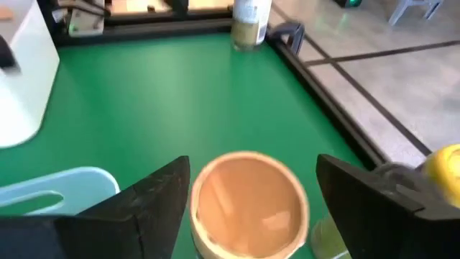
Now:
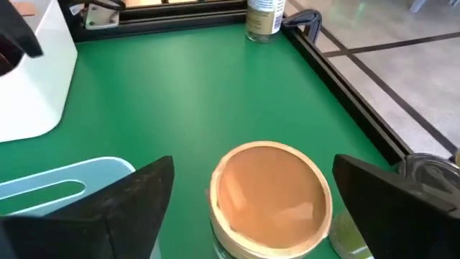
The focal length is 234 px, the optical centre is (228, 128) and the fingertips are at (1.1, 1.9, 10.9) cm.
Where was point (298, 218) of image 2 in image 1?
[276, 227]
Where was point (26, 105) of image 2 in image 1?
[0, 114]
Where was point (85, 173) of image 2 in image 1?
[63, 184]
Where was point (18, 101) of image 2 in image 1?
out of view
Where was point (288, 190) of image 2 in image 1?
[267, 200]
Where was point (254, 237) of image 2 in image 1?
[232, 247]
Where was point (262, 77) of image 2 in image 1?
[247, 86]
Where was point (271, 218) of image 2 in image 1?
[249, 228]
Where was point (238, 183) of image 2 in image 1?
[217, 194]
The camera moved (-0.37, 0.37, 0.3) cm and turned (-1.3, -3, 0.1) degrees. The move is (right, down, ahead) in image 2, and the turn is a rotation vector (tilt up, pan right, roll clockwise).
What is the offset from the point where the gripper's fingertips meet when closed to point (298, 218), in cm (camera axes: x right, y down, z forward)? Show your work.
Match in image 1: (276, 227)
Lens distortion: small
With the camera's turn undone = (276, 227) rotated by (1.3, 3, -0.1) degrees = (289, 222)
Shift in x = 289 − 298 = -9 px, too small to triangulate
Depth ≈ 11.1 cm
Right of the camera = (x − centre x) × depth ÷ focal length = (298 − 228) × 11.1 ÷ 234 = 3.3 cm
Down from the camera = (y − centre y) × depth ÷ focal length = (218 − 128) × 11.1 ÷ 234 = 4.3 cm
Offset = (right, down, depth) − fingertips = (3.3, 4.3, 11.1) − (1.1, 1.9, 10.9) = (2.2, 2.4, 0.2) cm
Would closing now pinch that exact spot? no
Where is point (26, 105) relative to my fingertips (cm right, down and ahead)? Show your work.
Match in image 1: (0, 114)
Lens distortion: small
With the camera's turn undone = (0, 114) rotated by (1.3, 3, -0.1) degrees = (22, 110)
Shift in y = 110 − 105 = 5 px, too small to triangulate
Depth ≈ 22.6 cm
Right of the camera ≈ -19.9 cm
Down from the camera ≈ -2.3 cm
Offset = (right, down, depth) − fingertips = (-19.9, -2.3, 22.6) − (1.1, 1.9, 10.9) = (-21.0, -4.2, 11.7) cm
Would closing now pinch that exact spot? no
